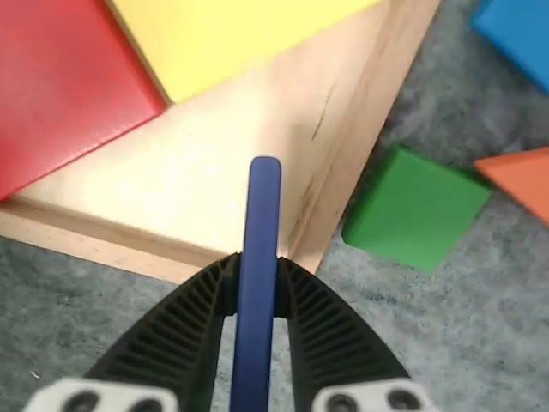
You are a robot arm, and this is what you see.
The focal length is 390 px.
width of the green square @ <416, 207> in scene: 3.6 cm
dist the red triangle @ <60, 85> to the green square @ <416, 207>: 11.5 cm
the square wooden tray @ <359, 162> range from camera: 12.0 cm
